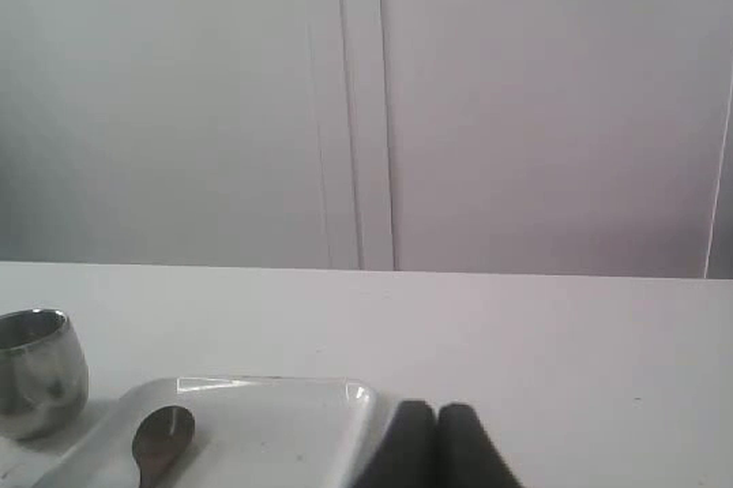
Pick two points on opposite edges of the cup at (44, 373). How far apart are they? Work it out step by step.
Actual span ≈ 9.4 cm
Endpoints: (44, 310), (44, 434)
Span in the image = 434 - 310 = 124 px
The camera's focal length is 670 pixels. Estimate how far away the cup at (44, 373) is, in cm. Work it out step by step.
Distance = focal length * actual span / span in the image = 670 * 9.4 / 124 = 50.8 cm
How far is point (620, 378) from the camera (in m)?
0.547
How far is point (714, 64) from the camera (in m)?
0.932
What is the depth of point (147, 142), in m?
1.098
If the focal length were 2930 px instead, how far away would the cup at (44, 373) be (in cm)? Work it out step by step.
Distance = focal length * actual span / span in the image = 2930 * 9.4 / 124 = 222.1 cm
